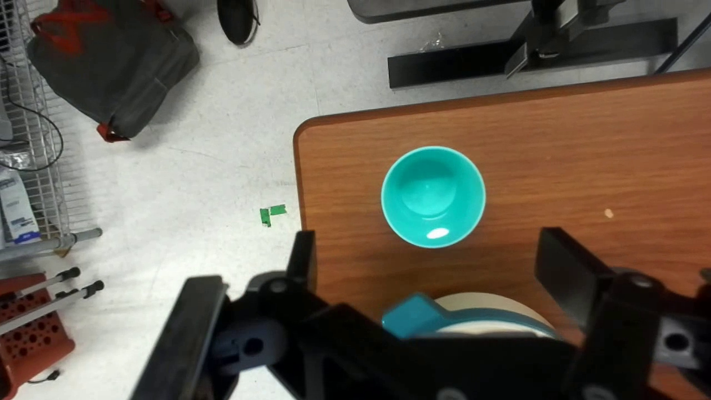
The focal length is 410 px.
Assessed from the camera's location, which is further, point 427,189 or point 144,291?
point 144,291

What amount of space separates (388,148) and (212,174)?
878 millimetres

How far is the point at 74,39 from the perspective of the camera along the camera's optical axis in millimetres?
929

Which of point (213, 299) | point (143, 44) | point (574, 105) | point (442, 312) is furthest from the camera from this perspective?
point (143, 44)

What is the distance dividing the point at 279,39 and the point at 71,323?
980 mm

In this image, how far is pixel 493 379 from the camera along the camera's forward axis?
0.084m

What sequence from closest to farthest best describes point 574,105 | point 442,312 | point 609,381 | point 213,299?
point 609,381 < point 213,299 < point 442,312 < point 574,105

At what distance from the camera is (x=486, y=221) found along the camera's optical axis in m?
0.255

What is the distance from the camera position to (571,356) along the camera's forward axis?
0.089 meters

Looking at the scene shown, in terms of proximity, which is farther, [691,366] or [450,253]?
[450,253]

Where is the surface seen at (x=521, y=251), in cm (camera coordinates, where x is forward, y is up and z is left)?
(25.4, -3.2, -10.3)

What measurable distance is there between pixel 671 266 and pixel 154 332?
119.2cm

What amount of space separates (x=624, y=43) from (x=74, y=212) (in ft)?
4.639

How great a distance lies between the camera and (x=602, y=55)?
2.885ft

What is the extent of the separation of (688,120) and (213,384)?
10.87 inches

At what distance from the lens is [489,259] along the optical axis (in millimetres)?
258

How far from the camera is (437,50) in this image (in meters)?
0.931

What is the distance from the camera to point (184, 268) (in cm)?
108.5

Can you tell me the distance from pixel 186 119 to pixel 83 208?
393 millimetres

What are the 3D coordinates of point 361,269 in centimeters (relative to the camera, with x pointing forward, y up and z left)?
(27.1, -4.6, -0.4)

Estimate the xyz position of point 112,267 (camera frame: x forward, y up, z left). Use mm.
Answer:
(1118, -184, 665)

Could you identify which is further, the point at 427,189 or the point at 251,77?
the point at 251,77

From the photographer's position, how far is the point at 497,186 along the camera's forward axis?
0.252 metres
